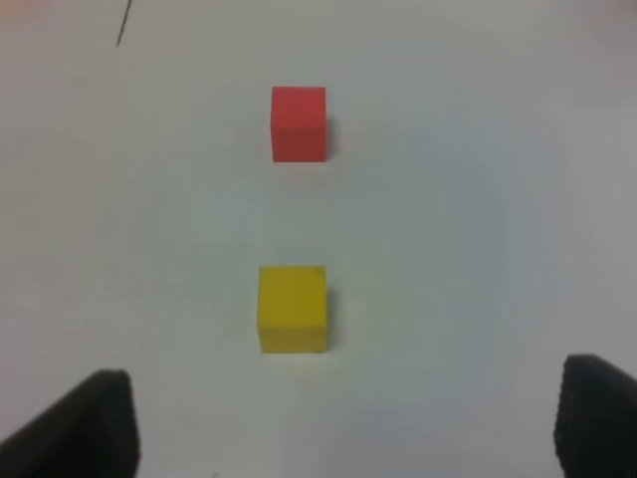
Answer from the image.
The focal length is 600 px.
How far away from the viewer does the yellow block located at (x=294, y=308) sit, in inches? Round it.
14

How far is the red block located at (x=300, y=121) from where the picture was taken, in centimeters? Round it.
43

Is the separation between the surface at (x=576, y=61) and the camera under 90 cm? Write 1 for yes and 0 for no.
1

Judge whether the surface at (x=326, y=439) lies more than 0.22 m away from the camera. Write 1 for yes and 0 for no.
1

